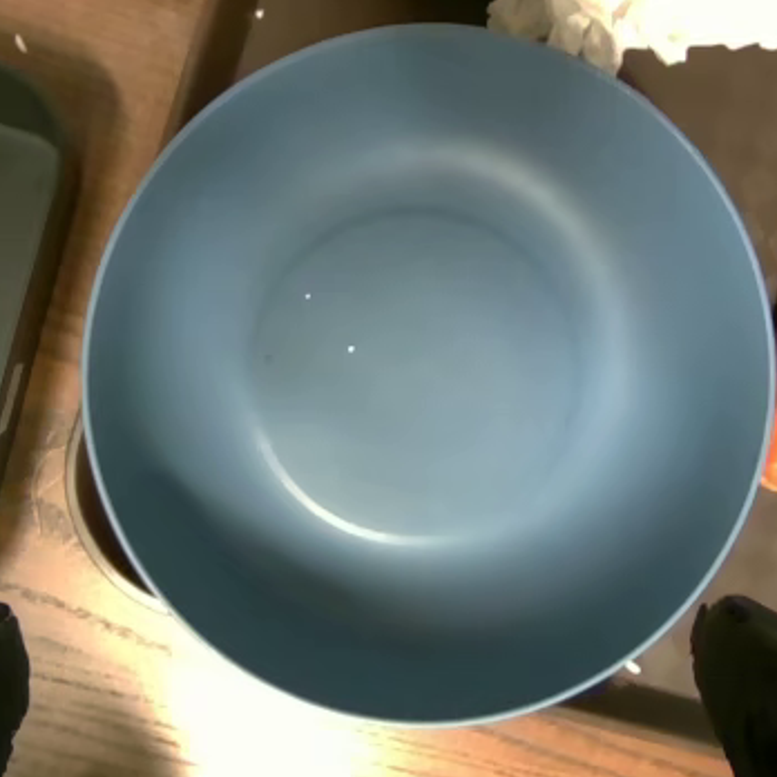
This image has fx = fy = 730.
Query: Which side of the white tissue do I put my fingers on to slide it farther from the gripper, left or right, in the camera view?
Result: left
Query: Of the right or left border of the picture, which does the white tissue sit away from?
Result: left
